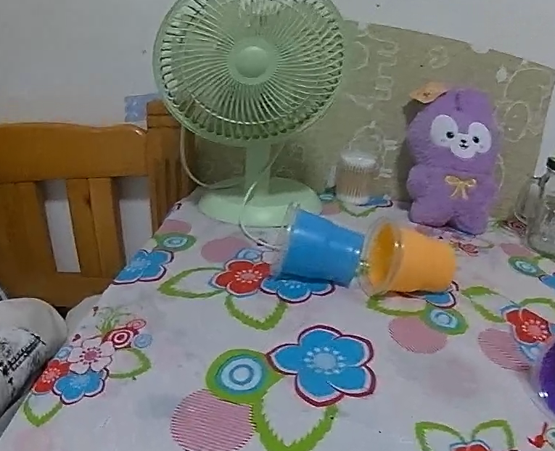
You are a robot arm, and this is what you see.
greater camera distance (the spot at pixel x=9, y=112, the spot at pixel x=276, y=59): The spot at pixel x=9, y=112
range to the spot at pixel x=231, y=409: 28.4 centimeters
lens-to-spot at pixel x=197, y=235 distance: 55.3 centimeters
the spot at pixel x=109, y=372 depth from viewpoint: 31.5 centimeters
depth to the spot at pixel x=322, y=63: 48.8 centimeters
